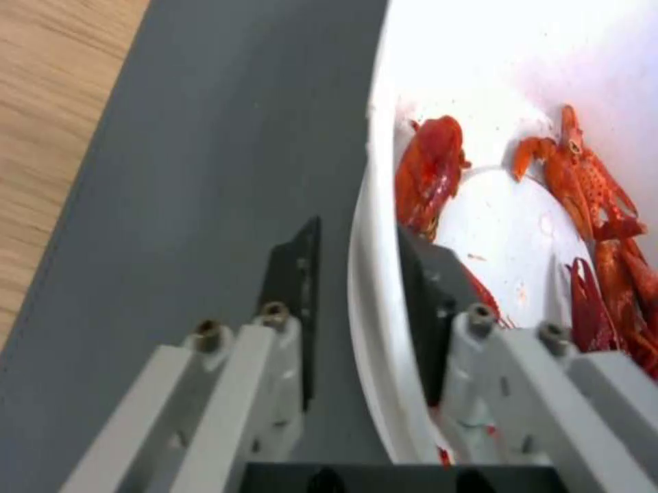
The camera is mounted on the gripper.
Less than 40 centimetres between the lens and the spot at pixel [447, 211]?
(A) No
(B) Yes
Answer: B
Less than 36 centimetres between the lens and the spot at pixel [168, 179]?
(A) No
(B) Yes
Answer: B
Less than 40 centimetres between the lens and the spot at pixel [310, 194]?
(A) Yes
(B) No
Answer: A
